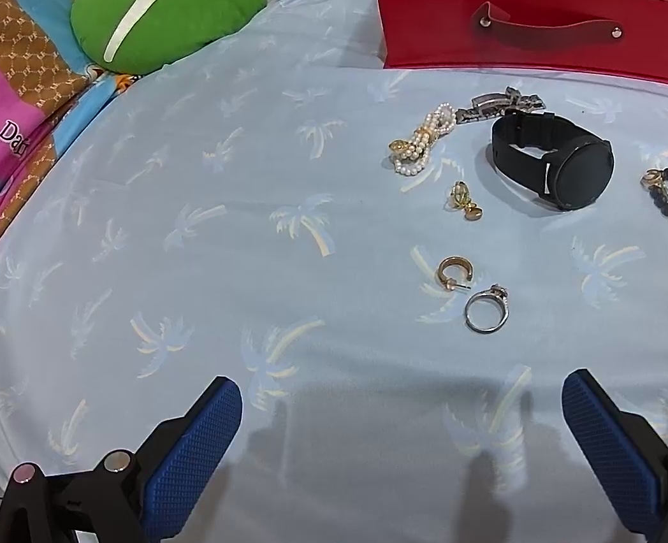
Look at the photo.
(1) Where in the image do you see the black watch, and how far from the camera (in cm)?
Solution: (555, 160), 17.4 cm
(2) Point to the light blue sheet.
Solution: (206, 241)
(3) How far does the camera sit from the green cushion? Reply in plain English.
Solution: From where the picture was taken, the green cushion is about 50.4 cm away.
